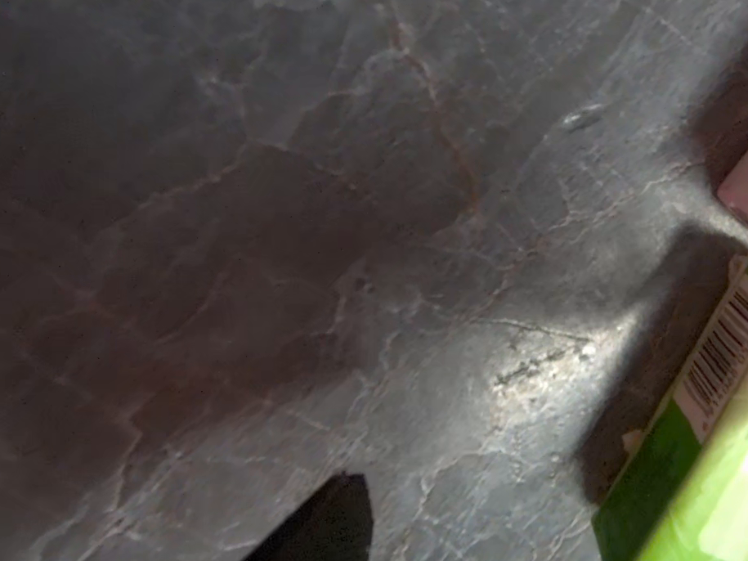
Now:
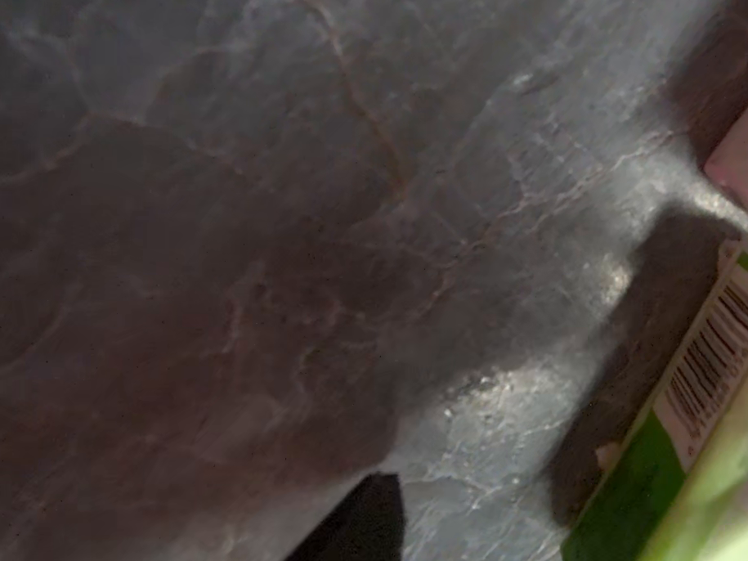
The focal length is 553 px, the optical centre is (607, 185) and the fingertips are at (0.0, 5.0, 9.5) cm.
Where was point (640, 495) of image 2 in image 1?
[662, 466]
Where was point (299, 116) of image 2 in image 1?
[400, 145]
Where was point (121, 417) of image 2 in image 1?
[246, 383]
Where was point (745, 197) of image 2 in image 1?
out of view
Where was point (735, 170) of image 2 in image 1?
[742, 194]
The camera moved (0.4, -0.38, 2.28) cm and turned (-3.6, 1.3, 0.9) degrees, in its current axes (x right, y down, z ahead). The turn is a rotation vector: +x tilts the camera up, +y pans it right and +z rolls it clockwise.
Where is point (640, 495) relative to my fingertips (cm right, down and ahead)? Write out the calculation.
Match in image 1: (662, 466)
Lens distortion: small
Without the rotation = (662, 466) rotated by (3.6, -1.3, -0.9) degrees = (652, 422)
Shift in y = 422 − 495 = -73 px
Pixels from centre = 422 − 185 = 237 px
Depth = (focal length × move down − pixels from centre × move ahead) / shift = (553 × (-0.38) − 237 × 2.28) / (-73) = (-210.14 − 540.36) / (-73) = -750.5 / (-73) = 10.3 cm
Right of the camera ≈ 0.6 cm
Down from the camera ≈ 5.4 cm
Offset = (right, down, depth) − fingertips = (0.6, 5.4, 10.3) − (0.0, 5.0, 9.5) = (0.6, 0.4, 0.8) cm
Would the fingertips close on that exact spot? maybe
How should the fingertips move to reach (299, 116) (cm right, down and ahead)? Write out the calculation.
Match in image 1: (400, 145)
Lens distortion: small
Without the rotation = (400, 145) rotated by (3.6, -1.3, -0.9) degrees = (383, 113)
Shift in x = 383 − 299 = 84 px
Pixels from centre = 383 − 607 = -224 px
Depth = (focal length × move right − pixels from centre × move ahead) / shift = (553 × 0.4 − (-224) × 2.28) / 84 = (221.2 − (-510.72)) / 84 = 731.92 / 84 = 8.7 cm
Right of the camera = (x − centre x) × depth / focal length = (299 − 607) × 8.7 / 553 = -4.8 cm
Down from the camera = (y − centre y) × depth / focal length = (116 − 185) × 8.7 / 553 = -1.1 cm
Offset = (right, down, depth) − fingertips = (-4.8, -1.1, 8.7) − (0.0, 5.0, 9.5) = (-4.8, -6.1, -0.8) cm
Would the fingertips close on that exact spot? no
